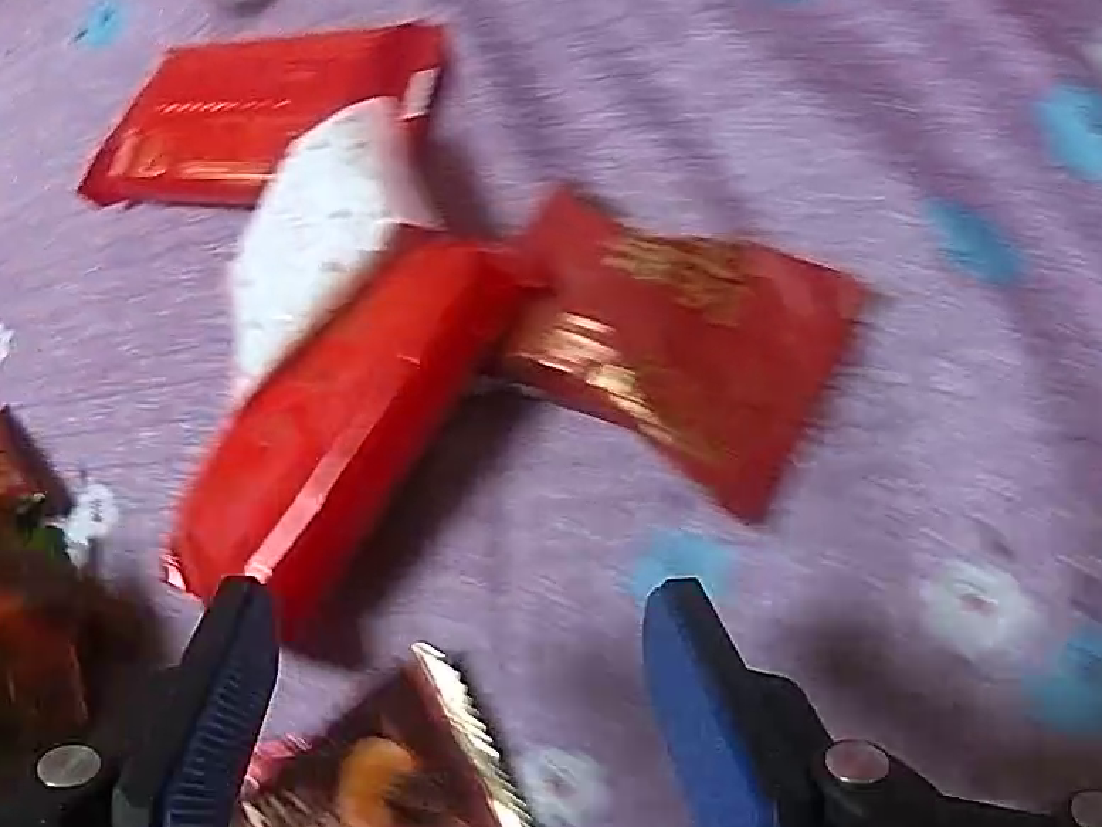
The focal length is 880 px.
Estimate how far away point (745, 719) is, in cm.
8.5
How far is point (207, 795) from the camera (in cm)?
8.4
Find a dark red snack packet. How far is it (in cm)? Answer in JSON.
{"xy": [702, 343], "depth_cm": 16.2}
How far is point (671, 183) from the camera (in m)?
0.190
